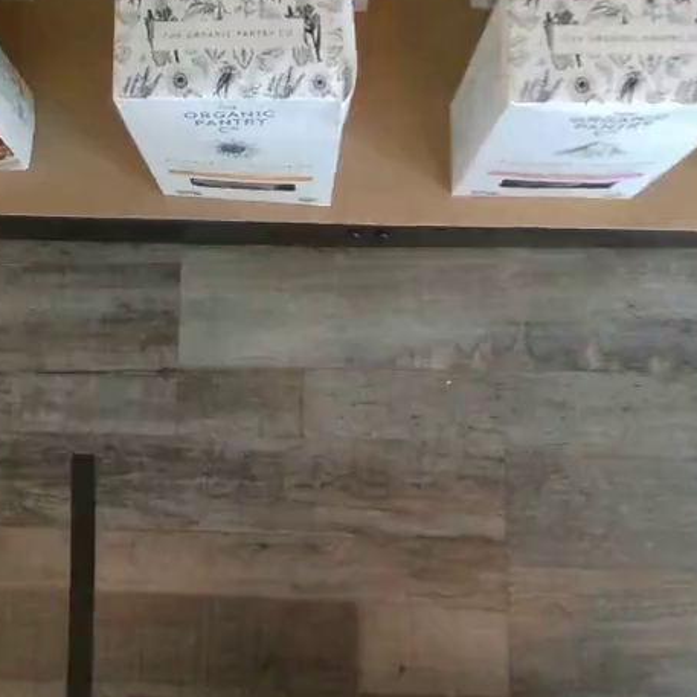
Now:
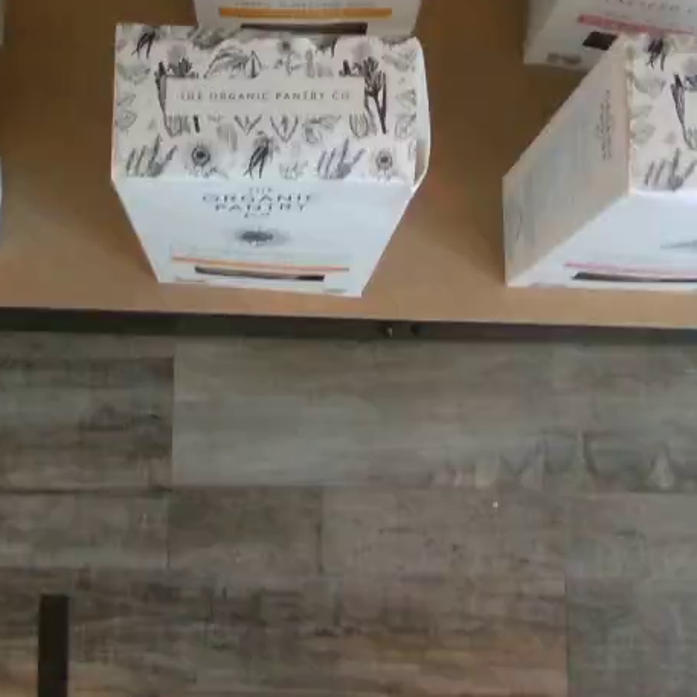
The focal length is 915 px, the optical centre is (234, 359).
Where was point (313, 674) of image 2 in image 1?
[294, 519]
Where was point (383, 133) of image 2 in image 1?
[318, 61]
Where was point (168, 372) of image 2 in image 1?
[175, 275]
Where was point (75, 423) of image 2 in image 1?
[99, 316]
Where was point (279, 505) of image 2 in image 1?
[267, 383]
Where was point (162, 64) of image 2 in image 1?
[150, 11]
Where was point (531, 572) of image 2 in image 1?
[476, 437]
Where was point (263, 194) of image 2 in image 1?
[230, 111]
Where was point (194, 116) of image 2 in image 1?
[174, 51]
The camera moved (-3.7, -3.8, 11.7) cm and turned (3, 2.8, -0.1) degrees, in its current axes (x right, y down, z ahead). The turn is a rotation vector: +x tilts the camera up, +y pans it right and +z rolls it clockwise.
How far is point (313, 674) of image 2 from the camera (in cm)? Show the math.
Same point in image 1: (294, 519)
Lens distortion: small
With the camera's turn undone = (294, 519) rotated by (-3, -2.8, 0.1) degrees = (249, 569)
Shift in y = 569 − 674 = -105 px
Pixels from centre = 569 − 359 = 210 px
Depth = (focal length × move down − pixels from centre × move ahead) ÷ shift = (915 × (-3.8) − 210 × 11.7) ÷ (-105) = (-3477 − 2457) ÷ (-105) = -5934 ÷ (-105) = 56.5 cm
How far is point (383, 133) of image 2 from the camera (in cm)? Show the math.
Same point in image 1: (318, 61)
Lens distortion: small
With the camera's turn undone = (318, 61) rotated by (-3, -2.8, 0.1) degrees = (273, 114)
Shift in x = 273 − 383 = -110 px
Pixels from centre = 273 − 234 = 39 px
Depth = (focal length × move right − pixels from centre × move ahead) ÷ shift = (915 × (-3.7) − 39 × 11.7) ÷ (-110) = (-3385.5 − 456.3) ÷ (-110) = -3841.8 ÷ (-110) = 34.9 cm
